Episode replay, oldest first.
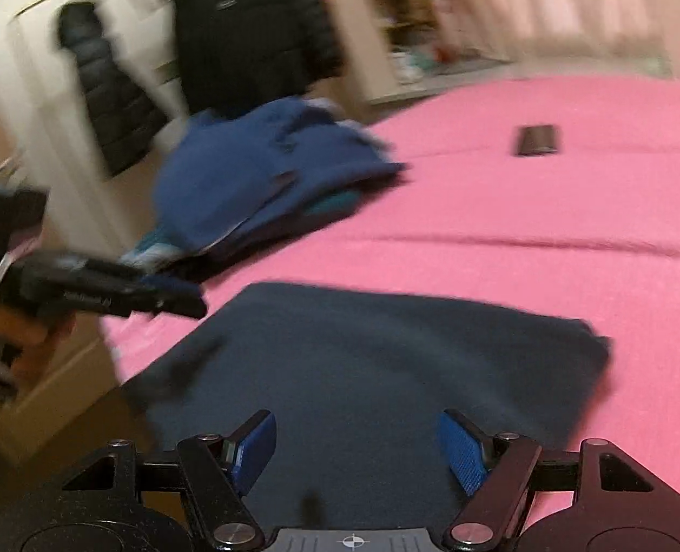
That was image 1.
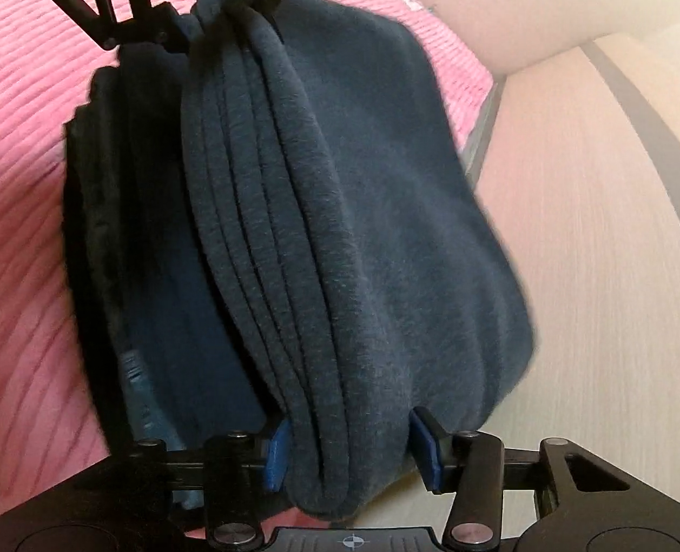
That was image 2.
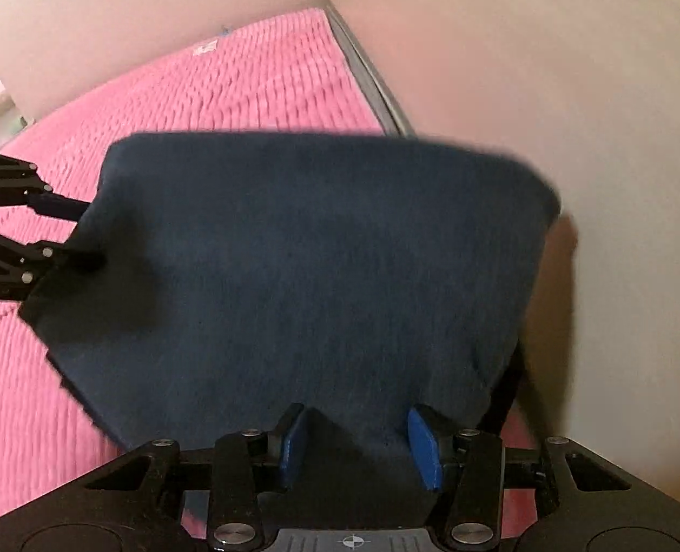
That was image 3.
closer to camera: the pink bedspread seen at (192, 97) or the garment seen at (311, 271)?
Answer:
The garment is nearer the lens.
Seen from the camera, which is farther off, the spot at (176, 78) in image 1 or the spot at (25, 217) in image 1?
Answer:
Farther: the spot at (176, 78) in image 1
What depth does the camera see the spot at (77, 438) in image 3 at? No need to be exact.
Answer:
The camera is 32 cm from the spot at (77, 438) in image 3.
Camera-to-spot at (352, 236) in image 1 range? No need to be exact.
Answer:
Somewhere near 52 cm.
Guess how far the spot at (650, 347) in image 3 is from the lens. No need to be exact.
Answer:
Close to 15 cm.
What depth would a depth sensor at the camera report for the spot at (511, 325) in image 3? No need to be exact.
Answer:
It's roughly 16 cm from the lens.
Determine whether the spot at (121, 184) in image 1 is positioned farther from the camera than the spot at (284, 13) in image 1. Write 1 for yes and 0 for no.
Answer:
1
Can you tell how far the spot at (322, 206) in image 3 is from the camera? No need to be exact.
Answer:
It's roughly 19 cm from the lens.
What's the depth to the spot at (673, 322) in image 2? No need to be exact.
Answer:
The depth is 22 cm.
